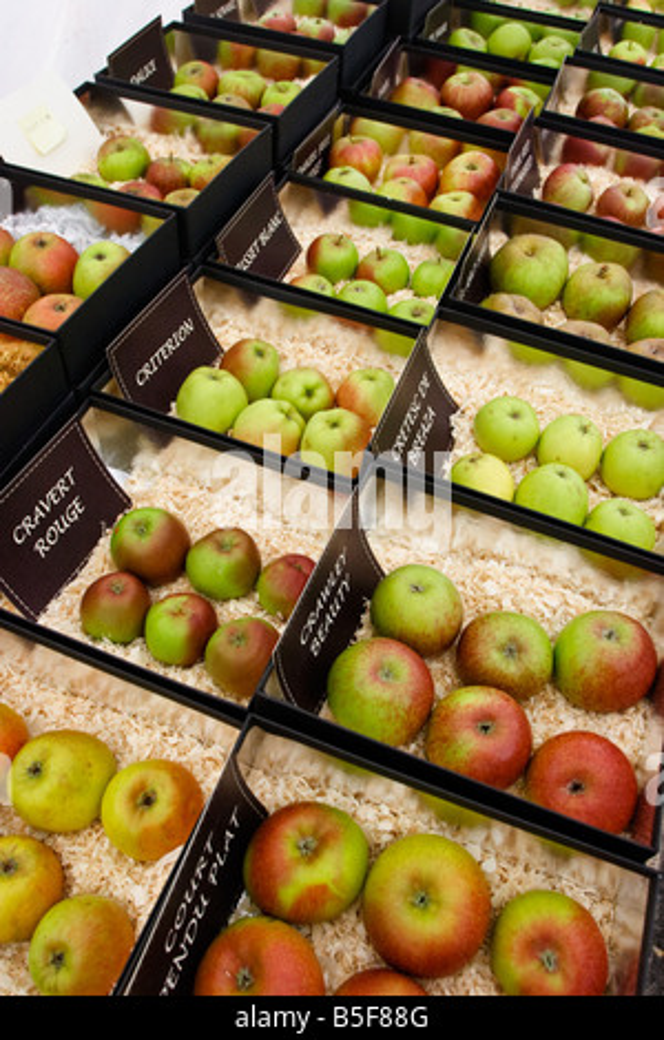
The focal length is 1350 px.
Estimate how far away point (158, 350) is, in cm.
106.5
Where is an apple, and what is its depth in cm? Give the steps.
Location: (426, 906)
Edge pixels: (419, 835), (434, 976)
Size in pixels = √((434 − 419)² + (976 − 835)²) = 142 px
Physical size ≈ 8.0 cm
Distance from the camera = focal length × physical size ÷ size in pixels = 1350 × 8.0 ÷ 142 = 76.1 cm
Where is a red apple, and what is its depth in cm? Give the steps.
Location: (260, 961)
Edge pixels: (200, 963), (317, 961)
Size in pixels = √((317 − 200)² + (963 − 961)²) = 117 px
Physical size ≈ 6.4 cm
Distance from the camera = focal length × physical size ÷ size in pixels = 1350 × 6.4 ÷ 117 = 73.8 cm
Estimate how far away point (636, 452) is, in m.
1.035
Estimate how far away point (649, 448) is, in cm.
103.9
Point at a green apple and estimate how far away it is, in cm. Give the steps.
Location: (80, 945)
Edge pixels: (38, 990), (122, 906)
Size in pixels = √((122 − 38)² + (990 − 906)²) = 119 px
Physical size ≈ 6.6 cm
Distance from the camera = focal length × physical size ÷ size in pixels = 1350 × 6.6 ÷ 119 = 74.9 cm
